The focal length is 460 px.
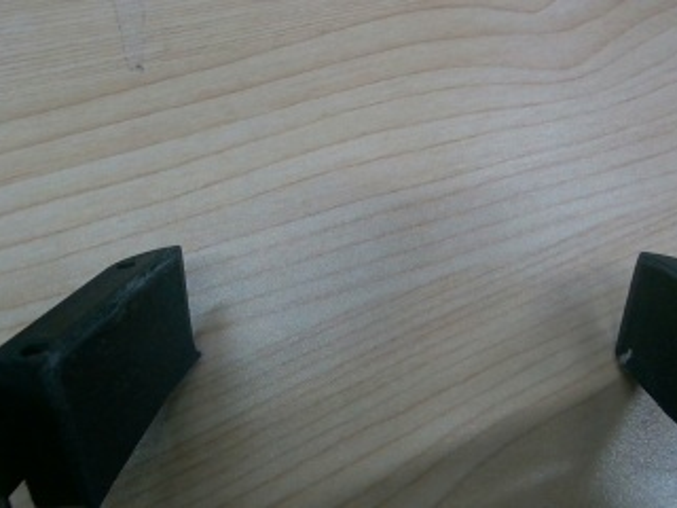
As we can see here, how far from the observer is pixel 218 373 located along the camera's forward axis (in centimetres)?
9.8

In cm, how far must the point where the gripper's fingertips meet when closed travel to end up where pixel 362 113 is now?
4.8

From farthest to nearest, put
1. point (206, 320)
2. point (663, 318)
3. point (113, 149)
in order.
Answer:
point (113, 149), point (206, 320), point (663, 318)

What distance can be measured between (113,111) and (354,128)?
0.067 meters

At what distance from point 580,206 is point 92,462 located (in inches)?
4.42

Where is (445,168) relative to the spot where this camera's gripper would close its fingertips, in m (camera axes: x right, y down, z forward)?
(0.012, -0.030, 0.004)

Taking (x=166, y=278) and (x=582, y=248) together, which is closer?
(x=166, y=278)

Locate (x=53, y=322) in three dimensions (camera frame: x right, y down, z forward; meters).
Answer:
(-0.039, 0.009, 0.064)

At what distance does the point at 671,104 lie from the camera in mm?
123

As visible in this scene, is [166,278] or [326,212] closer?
[166,278]

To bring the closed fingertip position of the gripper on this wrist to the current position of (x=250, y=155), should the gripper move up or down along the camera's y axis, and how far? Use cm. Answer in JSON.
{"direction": "up", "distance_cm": 3.3}

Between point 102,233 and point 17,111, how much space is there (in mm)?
50

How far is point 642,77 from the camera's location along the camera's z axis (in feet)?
0.419

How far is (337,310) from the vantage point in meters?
0.102

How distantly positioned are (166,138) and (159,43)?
37 millimetres

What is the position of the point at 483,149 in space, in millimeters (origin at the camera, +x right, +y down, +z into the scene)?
(38, -28, 119)

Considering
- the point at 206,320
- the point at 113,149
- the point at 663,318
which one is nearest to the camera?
the point at 663,318

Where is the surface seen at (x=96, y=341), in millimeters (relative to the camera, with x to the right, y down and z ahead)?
(-33, 12, 64)

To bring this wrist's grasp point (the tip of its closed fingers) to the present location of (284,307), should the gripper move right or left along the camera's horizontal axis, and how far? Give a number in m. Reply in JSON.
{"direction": "left", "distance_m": 0.027}

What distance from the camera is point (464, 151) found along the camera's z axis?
0.390 ft

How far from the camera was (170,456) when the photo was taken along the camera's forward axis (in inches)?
3.59

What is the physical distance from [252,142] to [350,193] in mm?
30

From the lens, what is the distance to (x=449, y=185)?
0.115 metres

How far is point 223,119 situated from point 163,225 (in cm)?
3.4

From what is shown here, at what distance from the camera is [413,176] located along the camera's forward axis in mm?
116

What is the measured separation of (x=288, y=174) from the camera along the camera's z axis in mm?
118

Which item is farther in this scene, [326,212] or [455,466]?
[326,212]
